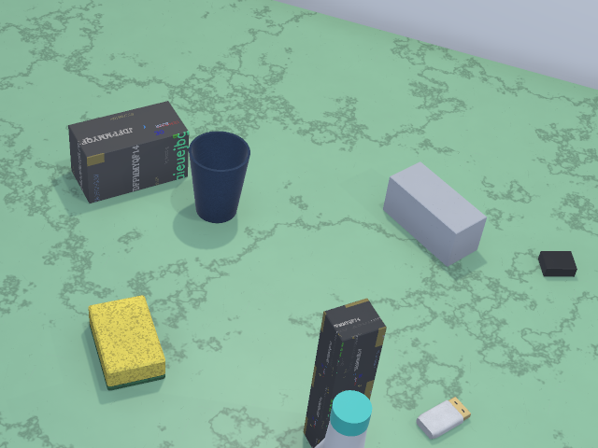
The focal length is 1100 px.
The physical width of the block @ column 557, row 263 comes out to 4.0 centimetres.
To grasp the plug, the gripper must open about 2.8 centimetres.
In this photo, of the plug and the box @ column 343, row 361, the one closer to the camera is the box.
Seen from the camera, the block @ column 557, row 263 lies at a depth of 125.5 centimetres.
